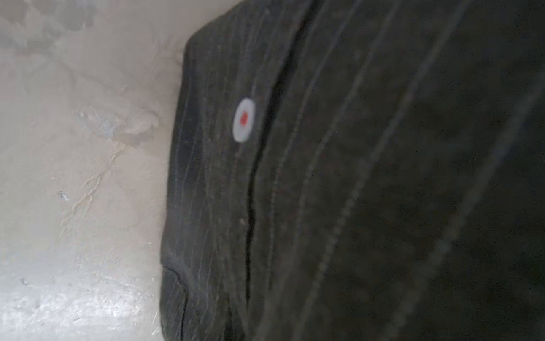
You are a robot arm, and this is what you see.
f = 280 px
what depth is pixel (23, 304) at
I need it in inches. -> approximately 6.5 inches
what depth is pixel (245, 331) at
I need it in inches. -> approximately 2.7 inches
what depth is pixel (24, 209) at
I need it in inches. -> approximately 6.3 inches
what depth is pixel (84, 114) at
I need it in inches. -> approximately 6.6 inches
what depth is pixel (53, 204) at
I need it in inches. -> approximately 6.6 inches
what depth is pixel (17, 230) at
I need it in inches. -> approximately 6.3 inches
